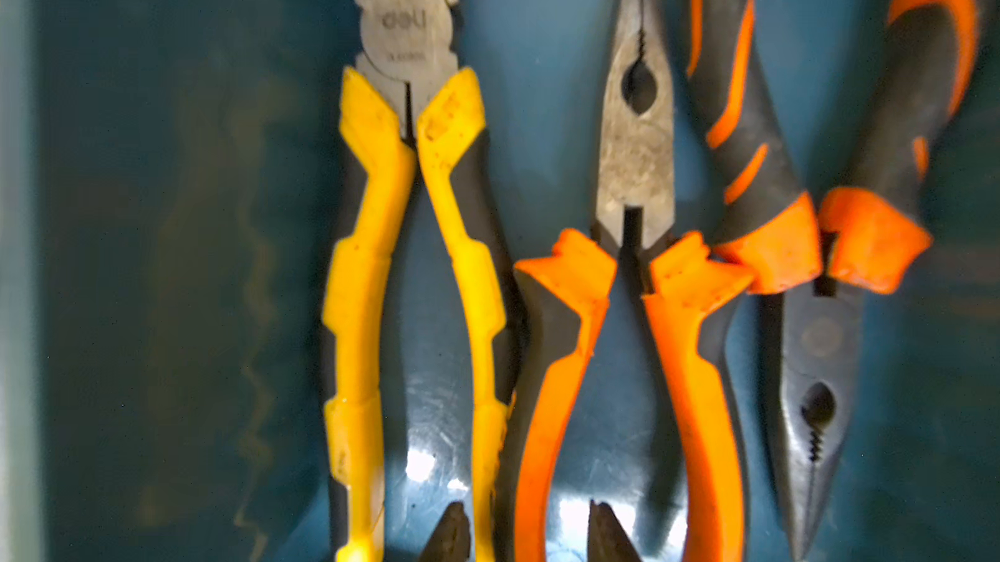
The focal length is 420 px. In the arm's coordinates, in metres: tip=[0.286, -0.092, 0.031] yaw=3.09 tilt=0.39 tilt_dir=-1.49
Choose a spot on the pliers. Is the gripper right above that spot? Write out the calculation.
Pliers: at (411, 105)
Where the gripper would land: (521, 524)
Gap right in the image ≈ -0.025 m
Gap up in the image ≈ 0.089 m
Image right, in the arm's axes = (cos(yaw), sin(yaw)) = (cos(3.09), sin(3.09)) = (-0.999, 0.052)
Image up, in the arm's axes = (-sin(yaw), cos(yaw)) = (-0.052, -0.999)
Move = gap right · image right + gap up · image up = -0.025 · (-0.999, 0.052) + 0.089 · (-0.052, -0.999) = (0.020, -0.090) m
New position = tip + move = (0.286, -0.092) + (0.020, -0.090) = (0.306, -0.182) m
Distance to move = √(0.020² + (-0.090)²) = 0.092 m
Lined up (within 0.02 m)? 0.092 ≥ 0.02, so no
